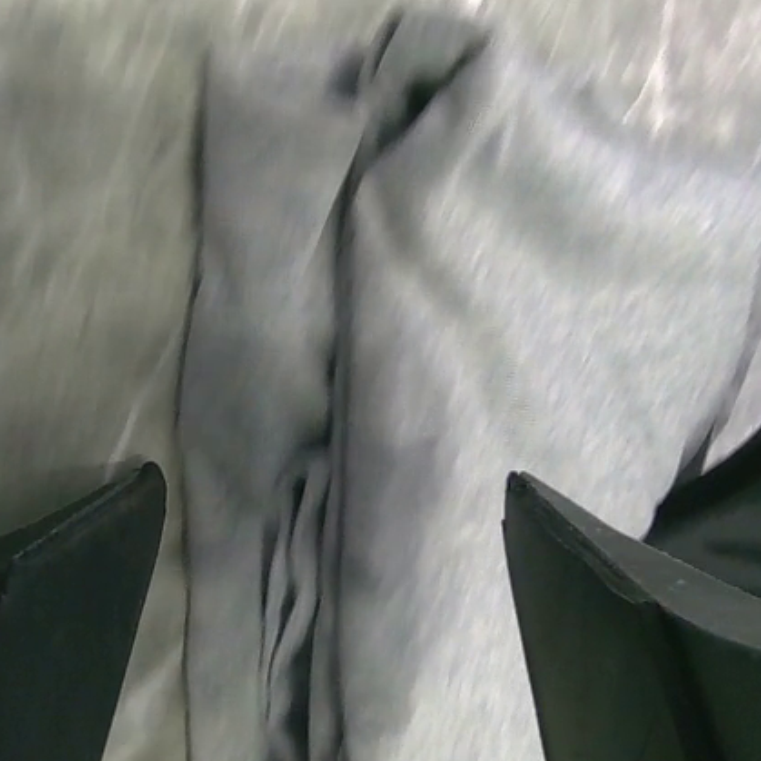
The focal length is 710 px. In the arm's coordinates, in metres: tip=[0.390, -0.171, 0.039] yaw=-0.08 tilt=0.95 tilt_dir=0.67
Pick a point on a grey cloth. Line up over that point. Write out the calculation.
Grey cloth: pixel (464, 286)
Where the gripper would land: (274, 462)
Error right in the picture ≈ 0.039 m
Error up in the picture ≈ 0.038 m
Picture right, in the arm's axes = (cos(yaw), sin(yaw)) = (cos(-0.08), sin(-0.08)) = (0.997, -0.080)
Picture up, in the arm's axes = (-sin(yaw), cos(yaw)) = (0.080, 0.997)
Move = error right × picture right + error up × picture up = 0.039 × (0.997, -0.080) + 0.038 × (0.080, 0.997) = (0.042, 0.035) m
New position = tip + move = (0.390, -0.171) + (0.042, 0.035) = (0.432, -0.136) m
Length of the move = √(0.042² + 0.035²) = 0.055 m
Lined up already (within 0.02 m)? 0.055 ≥ 0.02, so no
